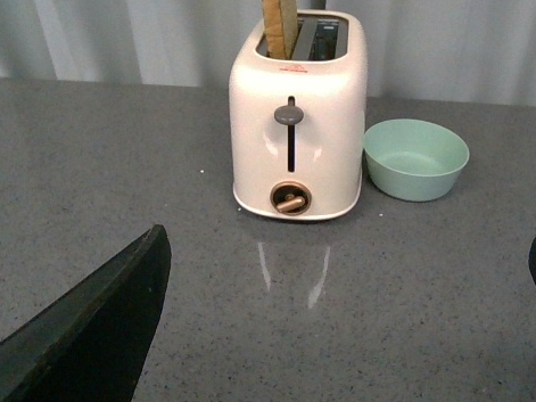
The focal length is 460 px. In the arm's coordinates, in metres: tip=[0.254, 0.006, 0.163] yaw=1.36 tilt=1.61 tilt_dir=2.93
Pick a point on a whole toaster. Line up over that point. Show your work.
Whole toaster: at (297, 125)
Going straight down, the gripper lands: below the image
Error right in the image ≈ -0.013 m
Error up in the image ≈ 0.280 m
Image right, in the arm's axes = (cos(yaw), sin(yaw)) = (cos(1.36), sin(1.36)) = (0.209, 0.978)
Image up, in the arm's axes = (-sin(yaw), cos(yaw)) = (-0.978, 0.209)
Move = error right × image right + error up × image up = -0.013 × (0.209, 0.978) + 0.280 × (-0.978, 0.209) = (-0.277, 0.046) m
Target = tip + move = (0.254, 0.006) + (-0.277, 0.046) = (-0.023, 0.052) m
Distance to move = √((-0.277)² + 0.046²) = 0.281 m
Lined up before moving (within 0.02 m)? 0.281 ≥ 0.02, so no
